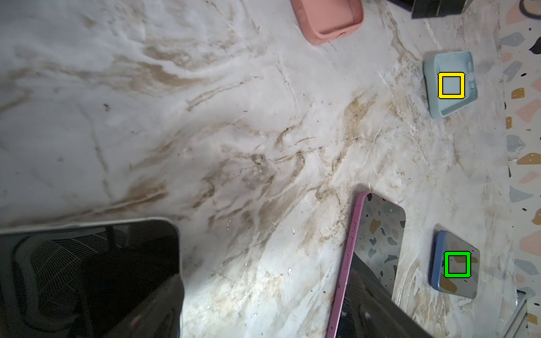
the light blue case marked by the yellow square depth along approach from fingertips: 9.4 inches
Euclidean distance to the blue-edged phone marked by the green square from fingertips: 12.1 inches
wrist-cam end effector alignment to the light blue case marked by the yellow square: 10.7 inches to the right; 3.0 inches up
